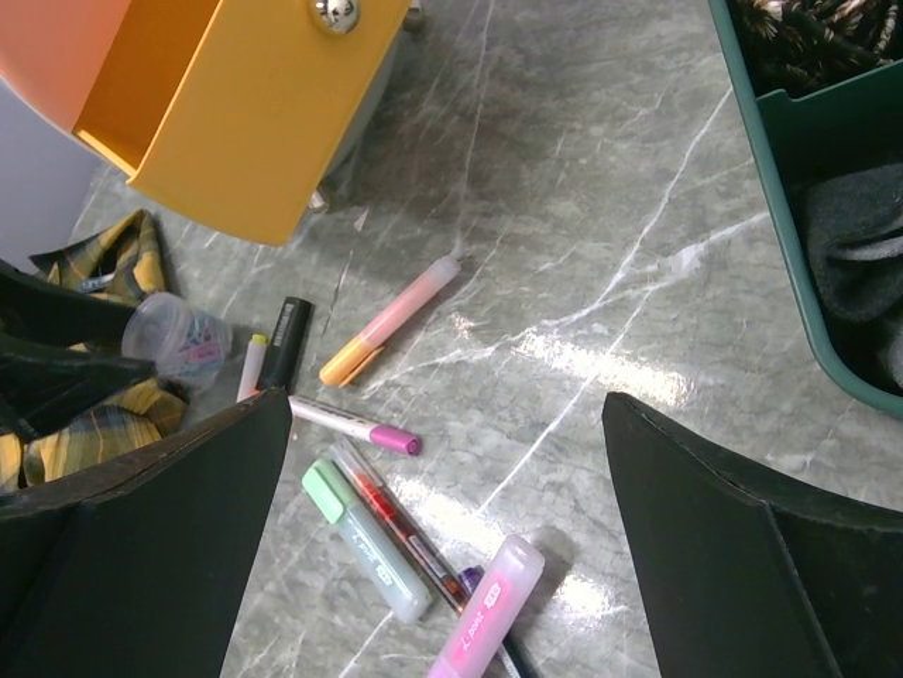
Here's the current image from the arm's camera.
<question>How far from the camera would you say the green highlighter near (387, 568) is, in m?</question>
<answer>0.314 metres</answer>
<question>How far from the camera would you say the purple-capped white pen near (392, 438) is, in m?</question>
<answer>0.337 metres</answer>
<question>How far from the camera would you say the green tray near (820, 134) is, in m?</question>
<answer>0.215 metres</answer>
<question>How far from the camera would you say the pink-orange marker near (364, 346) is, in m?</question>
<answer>0.353 metres</answer>
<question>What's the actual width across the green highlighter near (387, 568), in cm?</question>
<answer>2.2 centimetres</answer>
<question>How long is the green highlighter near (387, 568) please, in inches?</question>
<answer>4.6 inches</answer>
